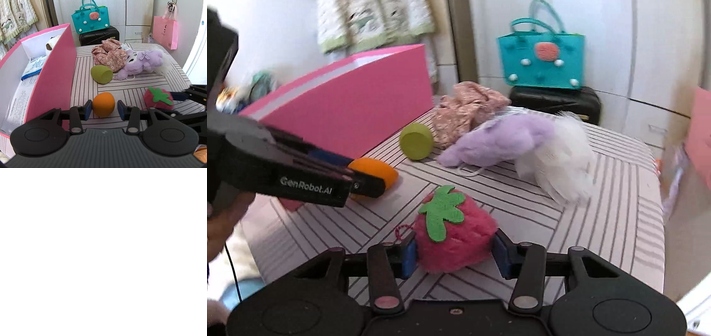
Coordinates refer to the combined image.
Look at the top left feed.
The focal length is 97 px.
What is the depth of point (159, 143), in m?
0.041
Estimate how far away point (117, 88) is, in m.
0.210
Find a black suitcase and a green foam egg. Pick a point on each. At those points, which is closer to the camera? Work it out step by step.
Black suitcase: at (99, 36), depth ≈ 75.6 cm
Green foam egg: at (101, 74), depth ≈ 20.0 cm
Comparison: 20.0 < 75.6
Closer to the camera: green foam egg
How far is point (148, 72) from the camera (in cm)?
24.1
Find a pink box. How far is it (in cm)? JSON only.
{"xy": [58, 72], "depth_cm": 14.4}
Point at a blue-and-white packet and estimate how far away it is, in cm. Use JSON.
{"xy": [35, 67], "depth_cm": 24.2}
